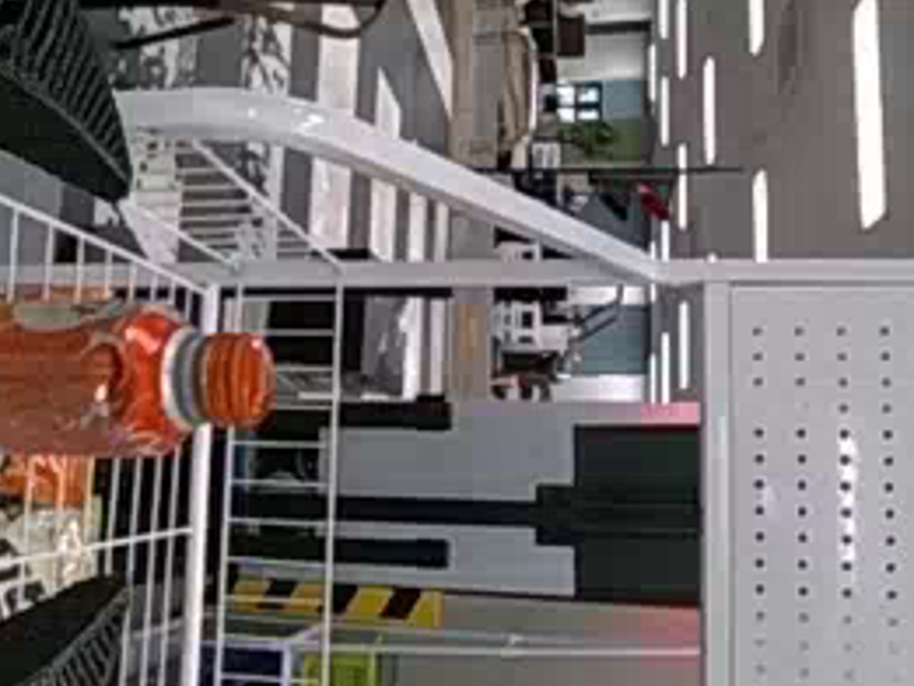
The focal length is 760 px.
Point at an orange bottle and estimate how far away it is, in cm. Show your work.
Location: (64, 379)
Edge pixels: (99, 302), (99, 456)
Size in pixels = 456 - 302 = 154 px
Actual size ~ 6.1 cm
Distance = focal length * actual size / size in pixels = 760 * 6.1 / 154 = 30.1 cm
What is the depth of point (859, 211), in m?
4.00
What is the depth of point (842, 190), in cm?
427.5
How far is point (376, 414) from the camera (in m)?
1.71
